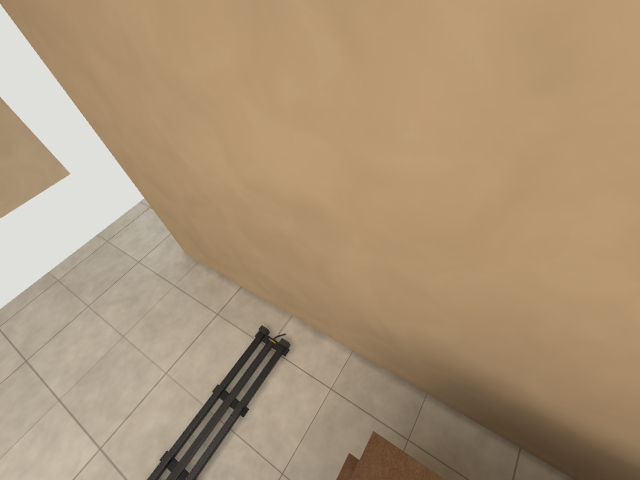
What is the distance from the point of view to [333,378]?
2.166m

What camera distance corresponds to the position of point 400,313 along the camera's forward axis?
1.463 metres

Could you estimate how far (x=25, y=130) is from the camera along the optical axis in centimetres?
363.3

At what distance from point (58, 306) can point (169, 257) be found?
1012 mm

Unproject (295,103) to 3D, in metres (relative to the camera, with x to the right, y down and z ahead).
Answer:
(-0.071, -0.396, 0.912)

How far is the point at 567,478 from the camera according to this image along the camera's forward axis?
5.590 feet

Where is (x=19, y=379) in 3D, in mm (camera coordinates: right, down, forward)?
(-2317, 1076, 2424)

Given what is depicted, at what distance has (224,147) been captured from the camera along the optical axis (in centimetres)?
129.5

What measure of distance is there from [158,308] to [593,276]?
2850mm

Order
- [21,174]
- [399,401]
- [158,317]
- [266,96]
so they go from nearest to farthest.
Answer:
[266,96] < [399,401] < [158,317] < [21,174]

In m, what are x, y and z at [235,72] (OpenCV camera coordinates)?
(-0.258, -0.511, 0.958)

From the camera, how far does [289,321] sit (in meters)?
2.472

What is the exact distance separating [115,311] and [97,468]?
1160 millimetres

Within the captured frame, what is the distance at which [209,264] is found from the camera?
9.264 feet

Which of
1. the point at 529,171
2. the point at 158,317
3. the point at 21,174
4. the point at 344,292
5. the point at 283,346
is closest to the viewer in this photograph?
the point at 529,171

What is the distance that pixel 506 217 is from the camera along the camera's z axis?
790 mm

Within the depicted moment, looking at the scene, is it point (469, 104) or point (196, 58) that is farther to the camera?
point (196, 58)

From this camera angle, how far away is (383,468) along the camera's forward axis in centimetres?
103.8

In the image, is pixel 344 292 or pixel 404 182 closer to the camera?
pixel 404 182

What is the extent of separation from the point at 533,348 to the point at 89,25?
2.038 metres

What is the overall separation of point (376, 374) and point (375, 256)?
49.52 inches

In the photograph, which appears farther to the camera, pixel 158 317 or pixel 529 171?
pixel 158 317

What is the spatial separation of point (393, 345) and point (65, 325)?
2747mm
